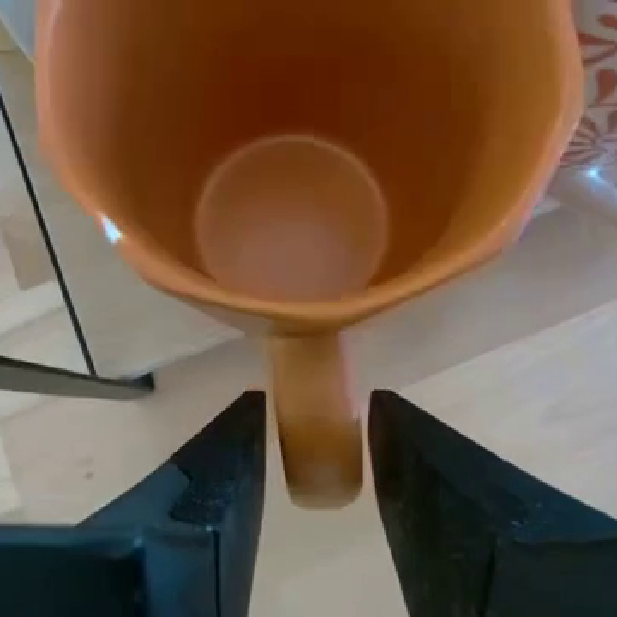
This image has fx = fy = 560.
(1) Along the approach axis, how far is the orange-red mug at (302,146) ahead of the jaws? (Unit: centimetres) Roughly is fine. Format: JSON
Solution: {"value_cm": 3}
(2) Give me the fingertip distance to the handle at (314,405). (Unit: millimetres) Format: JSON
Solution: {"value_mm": 9}
